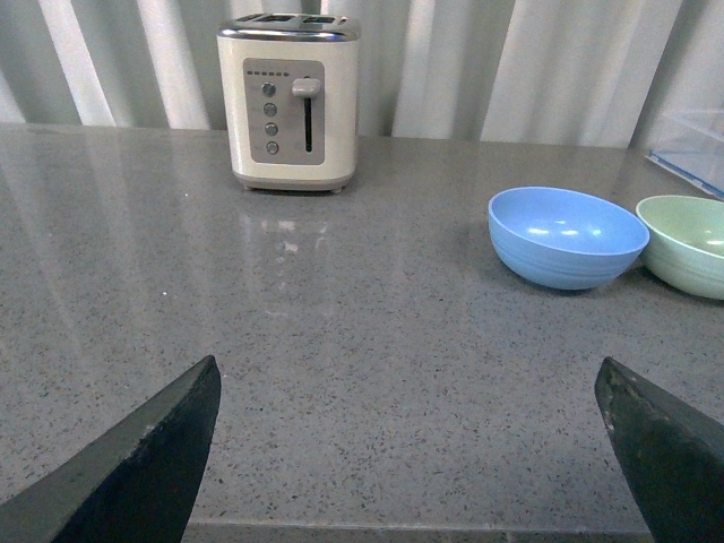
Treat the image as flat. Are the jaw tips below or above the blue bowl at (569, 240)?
below
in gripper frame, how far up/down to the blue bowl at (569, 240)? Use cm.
down by 11.8
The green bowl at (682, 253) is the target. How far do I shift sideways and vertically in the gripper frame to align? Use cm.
right by 25.6, down by 9.7
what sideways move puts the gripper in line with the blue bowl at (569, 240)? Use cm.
right by 19.5
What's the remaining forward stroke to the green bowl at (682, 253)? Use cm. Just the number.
25.1
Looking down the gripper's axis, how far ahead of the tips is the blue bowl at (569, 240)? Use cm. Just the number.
32.1
